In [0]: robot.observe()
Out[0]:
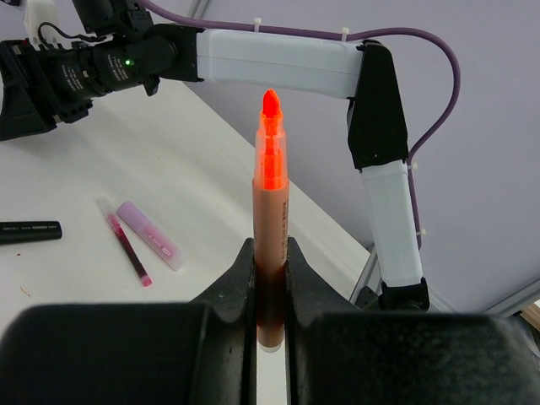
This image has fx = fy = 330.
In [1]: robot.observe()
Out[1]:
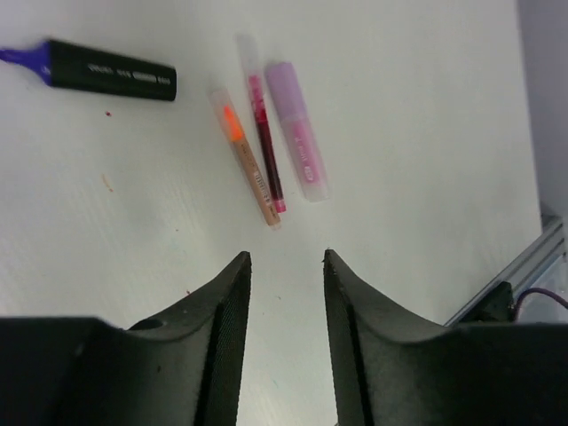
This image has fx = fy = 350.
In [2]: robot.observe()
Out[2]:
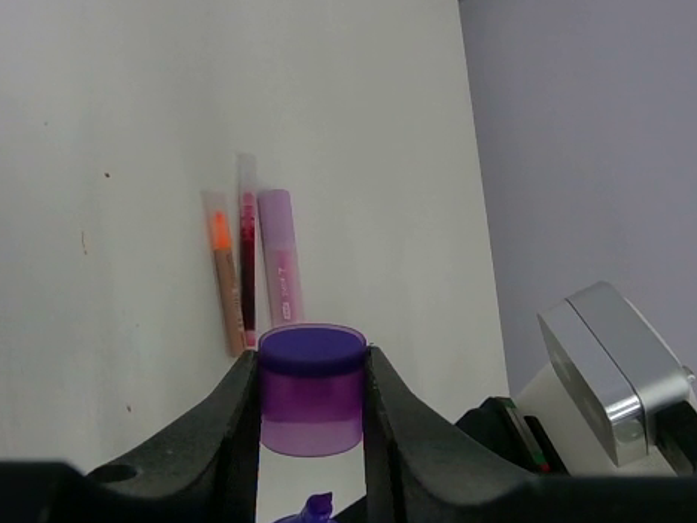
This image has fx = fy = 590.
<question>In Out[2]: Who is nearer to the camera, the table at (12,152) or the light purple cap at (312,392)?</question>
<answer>the light purple cap</answer>
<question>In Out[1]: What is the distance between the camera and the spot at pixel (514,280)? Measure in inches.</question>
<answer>21.3 in</answer>
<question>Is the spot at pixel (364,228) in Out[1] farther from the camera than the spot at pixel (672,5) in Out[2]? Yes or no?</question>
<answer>no</answer>
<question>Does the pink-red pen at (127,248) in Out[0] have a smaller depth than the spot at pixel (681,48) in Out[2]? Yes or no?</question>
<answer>yes</answer>
